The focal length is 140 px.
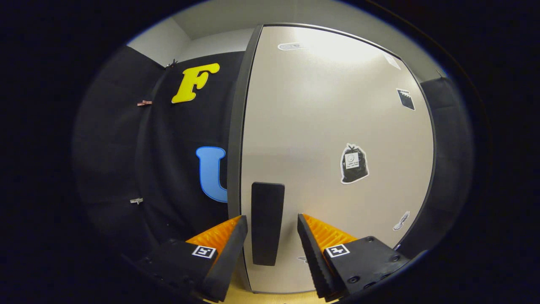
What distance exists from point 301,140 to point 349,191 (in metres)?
0.091

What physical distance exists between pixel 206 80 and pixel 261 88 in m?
0.729

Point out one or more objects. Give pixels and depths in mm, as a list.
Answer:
- black door handle (267, 222): 136 mm

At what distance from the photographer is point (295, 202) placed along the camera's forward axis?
0.144 m

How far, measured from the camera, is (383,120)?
0.146 metres

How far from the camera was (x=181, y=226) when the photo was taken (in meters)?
0.564

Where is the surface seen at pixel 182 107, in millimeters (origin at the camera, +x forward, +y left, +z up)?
(614, 522, 327)

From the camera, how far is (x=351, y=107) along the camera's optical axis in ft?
0.481

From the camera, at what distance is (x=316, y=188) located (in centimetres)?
14.4

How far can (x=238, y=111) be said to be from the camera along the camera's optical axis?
14.3cm

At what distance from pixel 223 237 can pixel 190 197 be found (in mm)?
639

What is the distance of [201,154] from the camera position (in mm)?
540

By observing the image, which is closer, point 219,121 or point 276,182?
point 276,182

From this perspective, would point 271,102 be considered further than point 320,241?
Yes

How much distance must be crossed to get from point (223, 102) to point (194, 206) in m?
0.621

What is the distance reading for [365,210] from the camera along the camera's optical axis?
0.143 metres

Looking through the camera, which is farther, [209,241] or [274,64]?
[274,64]

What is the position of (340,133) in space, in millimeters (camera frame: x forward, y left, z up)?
(148, -78, 33)
